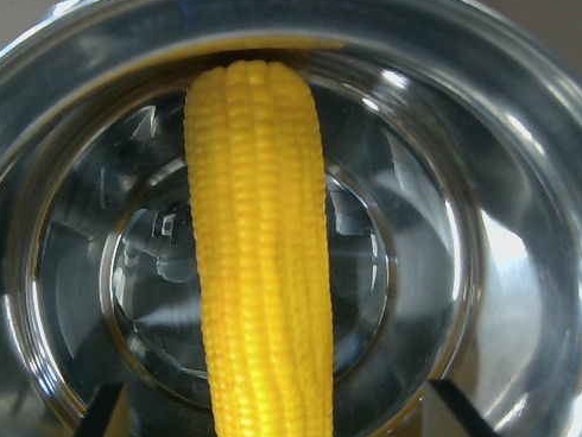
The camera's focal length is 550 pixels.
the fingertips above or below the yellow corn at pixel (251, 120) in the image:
below
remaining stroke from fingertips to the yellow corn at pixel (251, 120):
2.2 centimetres
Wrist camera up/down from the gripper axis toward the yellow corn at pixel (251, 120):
up
